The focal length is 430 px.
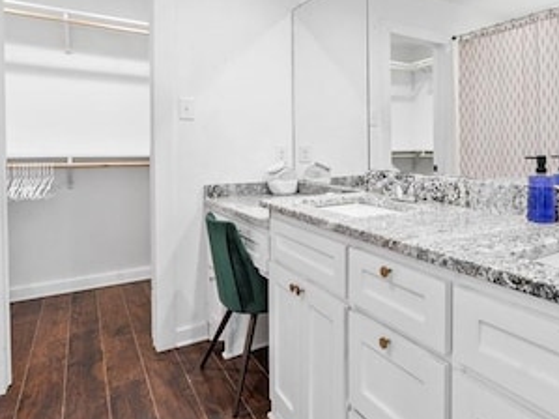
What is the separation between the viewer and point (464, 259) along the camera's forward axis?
2.75ft

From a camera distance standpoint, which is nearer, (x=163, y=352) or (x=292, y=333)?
(x=292, y=333)

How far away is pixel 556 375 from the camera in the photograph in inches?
26.7

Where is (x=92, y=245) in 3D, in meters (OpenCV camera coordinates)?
(-1.34, 0.23, 3.86)

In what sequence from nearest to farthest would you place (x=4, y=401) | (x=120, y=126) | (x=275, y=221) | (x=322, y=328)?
(x=322, y=328)
(x=275, y=221)
(x=4, y=401)
(x=120, y=126)

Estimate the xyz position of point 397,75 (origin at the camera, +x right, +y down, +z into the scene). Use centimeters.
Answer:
(59, -66, 197)

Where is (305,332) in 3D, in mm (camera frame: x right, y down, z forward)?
(118, 410, 1566)

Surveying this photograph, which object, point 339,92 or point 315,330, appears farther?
point 339,92

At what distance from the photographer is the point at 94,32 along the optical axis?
3.59m

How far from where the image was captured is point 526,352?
2.41 ft

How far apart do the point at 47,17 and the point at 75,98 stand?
586 mm

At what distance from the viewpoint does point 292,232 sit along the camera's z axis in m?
1.62

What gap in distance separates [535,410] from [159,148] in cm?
225

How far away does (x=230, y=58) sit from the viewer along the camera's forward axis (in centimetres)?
262

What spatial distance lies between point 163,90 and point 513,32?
1.86 metres

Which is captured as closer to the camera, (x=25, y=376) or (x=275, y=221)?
(x=275, y=221)

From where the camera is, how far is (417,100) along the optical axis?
6.06 ft

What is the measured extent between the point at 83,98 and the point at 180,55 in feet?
4.76

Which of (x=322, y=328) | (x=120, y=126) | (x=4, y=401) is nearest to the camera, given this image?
(x=322, y=328)

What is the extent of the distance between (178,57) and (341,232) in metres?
1.69

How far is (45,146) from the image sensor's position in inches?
142

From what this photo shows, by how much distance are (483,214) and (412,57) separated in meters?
0.86

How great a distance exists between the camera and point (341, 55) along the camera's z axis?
2.37 metres
